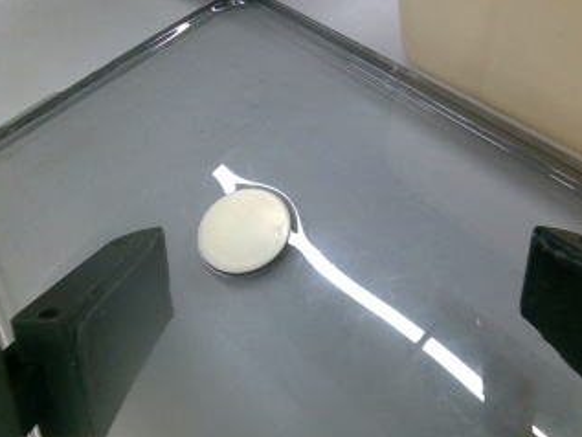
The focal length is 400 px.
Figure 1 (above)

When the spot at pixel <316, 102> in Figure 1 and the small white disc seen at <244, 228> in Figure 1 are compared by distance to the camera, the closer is the small white disc seen at <244, 228> in Figure 1.
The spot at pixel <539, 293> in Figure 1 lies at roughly 83 mm from the camera.
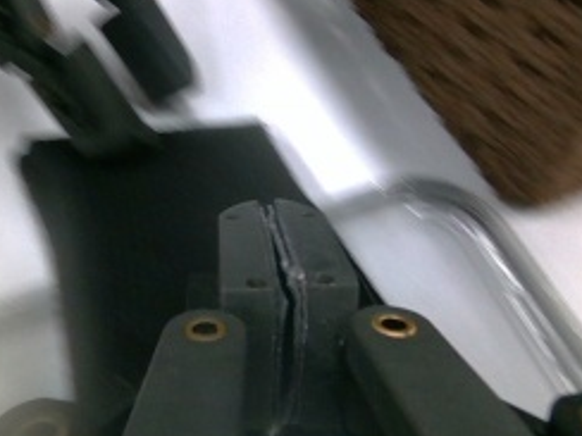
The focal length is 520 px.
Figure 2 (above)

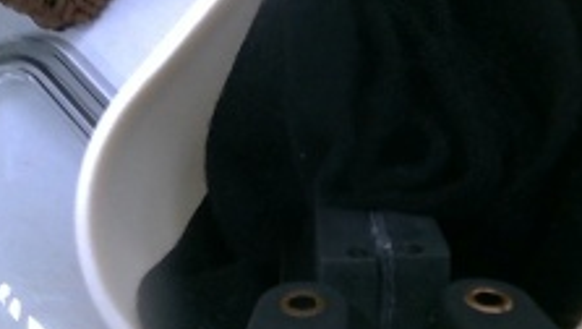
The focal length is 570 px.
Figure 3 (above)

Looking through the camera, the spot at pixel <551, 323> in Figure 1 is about 81 mm away.
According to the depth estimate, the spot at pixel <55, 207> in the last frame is 184 mm from the camera.
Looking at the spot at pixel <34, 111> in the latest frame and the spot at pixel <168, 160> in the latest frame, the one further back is the spot at pixel <34, 111> in the latest frame.
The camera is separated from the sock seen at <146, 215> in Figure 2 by 160 mm.
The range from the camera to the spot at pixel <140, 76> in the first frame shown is 224 mm.
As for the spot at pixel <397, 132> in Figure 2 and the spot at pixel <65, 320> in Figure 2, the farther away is the spot at pixel <397, 132> in Figure 2.
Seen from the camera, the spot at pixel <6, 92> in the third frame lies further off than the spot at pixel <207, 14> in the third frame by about 109 mm.
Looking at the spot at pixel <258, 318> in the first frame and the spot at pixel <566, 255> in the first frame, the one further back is the spot at pixel <258, 318> in the first frame.
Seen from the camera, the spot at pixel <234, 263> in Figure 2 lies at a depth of 72 mm.
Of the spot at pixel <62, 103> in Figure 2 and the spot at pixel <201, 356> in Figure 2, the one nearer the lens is the spot at pixel <201, 356> in Figure 2.
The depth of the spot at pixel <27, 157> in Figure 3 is 190 mm.
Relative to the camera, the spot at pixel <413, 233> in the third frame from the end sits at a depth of 139 mm.
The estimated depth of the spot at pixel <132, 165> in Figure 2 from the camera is 170 mm.
